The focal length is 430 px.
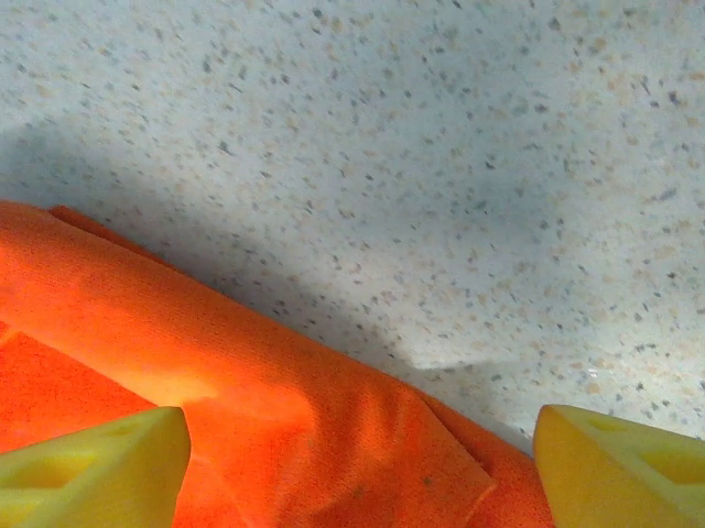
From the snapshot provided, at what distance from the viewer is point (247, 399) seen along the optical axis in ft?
0.452

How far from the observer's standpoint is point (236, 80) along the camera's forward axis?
16.2 cm

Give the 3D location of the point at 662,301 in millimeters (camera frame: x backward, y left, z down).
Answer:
(-129, -93, 10)

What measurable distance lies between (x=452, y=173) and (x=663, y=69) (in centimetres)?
6.5

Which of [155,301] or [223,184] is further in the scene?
[223,184]

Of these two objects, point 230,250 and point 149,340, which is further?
point 230,250

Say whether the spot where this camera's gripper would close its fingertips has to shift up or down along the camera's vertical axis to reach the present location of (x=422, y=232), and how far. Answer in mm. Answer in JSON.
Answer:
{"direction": "up", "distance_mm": 47}

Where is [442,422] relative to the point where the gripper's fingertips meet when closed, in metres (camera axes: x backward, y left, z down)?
(-0.051, -0.028, 0.017)

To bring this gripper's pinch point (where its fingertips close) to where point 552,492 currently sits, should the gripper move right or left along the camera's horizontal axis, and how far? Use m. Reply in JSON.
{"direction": "right", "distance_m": 0.039}

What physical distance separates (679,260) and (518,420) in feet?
0.232

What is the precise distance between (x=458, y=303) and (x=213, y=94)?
0.398 feet

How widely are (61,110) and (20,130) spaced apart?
27 mm

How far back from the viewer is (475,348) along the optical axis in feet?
0.485

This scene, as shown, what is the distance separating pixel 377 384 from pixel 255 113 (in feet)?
0.355

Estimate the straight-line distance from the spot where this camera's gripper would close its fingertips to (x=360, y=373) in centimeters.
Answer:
5.4

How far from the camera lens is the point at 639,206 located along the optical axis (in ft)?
0.419

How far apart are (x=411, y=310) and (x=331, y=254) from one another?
0.036 meters

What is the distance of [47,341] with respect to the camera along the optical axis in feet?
0.495

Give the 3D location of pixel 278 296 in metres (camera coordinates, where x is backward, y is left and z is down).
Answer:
(-0.168, 0.030, 0.011)

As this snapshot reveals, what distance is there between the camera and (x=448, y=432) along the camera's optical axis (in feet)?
0.448

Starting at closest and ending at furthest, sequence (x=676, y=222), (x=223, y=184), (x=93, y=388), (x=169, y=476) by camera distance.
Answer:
(x=169, y=476) → (x=676, y=222) → (x=223, y=184) → (x=93, y=388)

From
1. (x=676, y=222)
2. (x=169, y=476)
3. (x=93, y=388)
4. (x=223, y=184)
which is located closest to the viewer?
(x=169, y=476)

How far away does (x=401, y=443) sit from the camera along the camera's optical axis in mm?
137

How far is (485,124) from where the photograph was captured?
0.138 m

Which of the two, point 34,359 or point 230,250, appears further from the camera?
point 34,359

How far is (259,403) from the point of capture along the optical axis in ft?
0.451

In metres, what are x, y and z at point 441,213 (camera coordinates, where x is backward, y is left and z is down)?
(-0.145, -0.029, -0.018)
